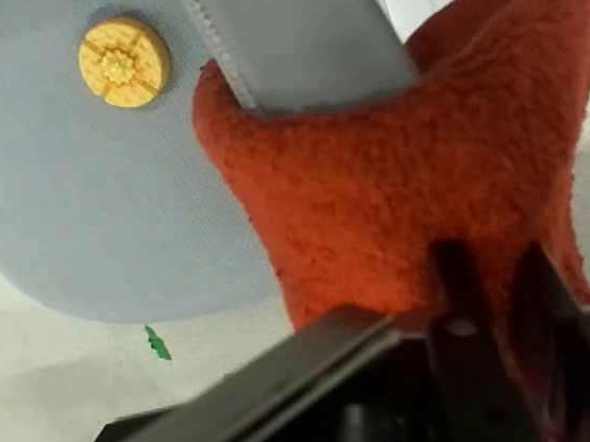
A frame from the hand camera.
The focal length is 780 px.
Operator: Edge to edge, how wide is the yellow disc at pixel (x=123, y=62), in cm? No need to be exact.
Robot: 8 centimeters
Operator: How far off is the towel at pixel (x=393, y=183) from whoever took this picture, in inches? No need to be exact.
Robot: 6 inches
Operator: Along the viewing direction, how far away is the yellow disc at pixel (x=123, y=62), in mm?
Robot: 636 millimeters
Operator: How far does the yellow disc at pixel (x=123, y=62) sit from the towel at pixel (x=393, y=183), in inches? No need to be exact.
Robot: 21 inches
